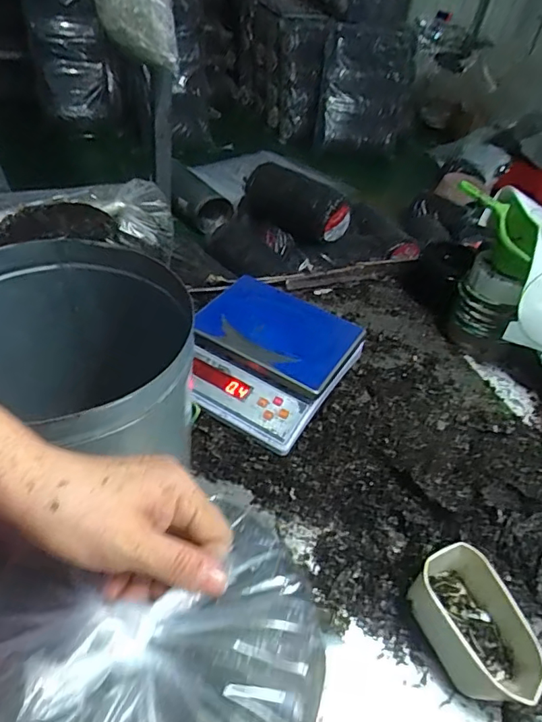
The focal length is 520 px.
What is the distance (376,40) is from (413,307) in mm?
1400

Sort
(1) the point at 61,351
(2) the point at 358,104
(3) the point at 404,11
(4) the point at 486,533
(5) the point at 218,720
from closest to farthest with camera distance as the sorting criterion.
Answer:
1. (5) the point at 218,720
2. (1) the point at 61,351
3. (4) the point at 486,533
4. (3) the point at 404,11
5. (2) the point at 358,104

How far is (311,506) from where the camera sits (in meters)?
0.802

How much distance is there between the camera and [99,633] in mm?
263

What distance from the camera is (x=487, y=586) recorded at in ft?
2.287

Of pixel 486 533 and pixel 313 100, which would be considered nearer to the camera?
pixel 486 533

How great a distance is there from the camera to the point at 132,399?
370 mm

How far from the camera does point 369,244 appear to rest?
6.679ft

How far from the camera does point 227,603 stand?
293mm

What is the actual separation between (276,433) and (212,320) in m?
0.252

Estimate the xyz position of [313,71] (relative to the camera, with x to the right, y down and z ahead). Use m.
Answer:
(0.196, -1.329, 2.389)

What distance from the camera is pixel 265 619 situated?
0.942 ft

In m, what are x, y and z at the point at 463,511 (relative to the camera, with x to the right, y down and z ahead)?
(0.289, 0.227, 0.784)

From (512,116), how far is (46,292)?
91.14 inches

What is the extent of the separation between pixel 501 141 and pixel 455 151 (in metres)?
0.223

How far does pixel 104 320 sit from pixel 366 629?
52.4 centimetres

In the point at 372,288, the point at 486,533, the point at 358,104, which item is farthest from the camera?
the point at 358,104

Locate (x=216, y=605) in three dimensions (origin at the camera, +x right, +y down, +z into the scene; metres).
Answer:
(-0.030, 0.136, 0.291)

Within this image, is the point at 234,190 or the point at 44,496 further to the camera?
the point at 234,190

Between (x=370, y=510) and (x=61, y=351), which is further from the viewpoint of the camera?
(x=370, y=510)

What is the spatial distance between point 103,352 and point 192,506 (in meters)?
0.303

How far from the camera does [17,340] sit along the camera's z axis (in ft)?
1.795

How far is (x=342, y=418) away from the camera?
92.5 centimetres
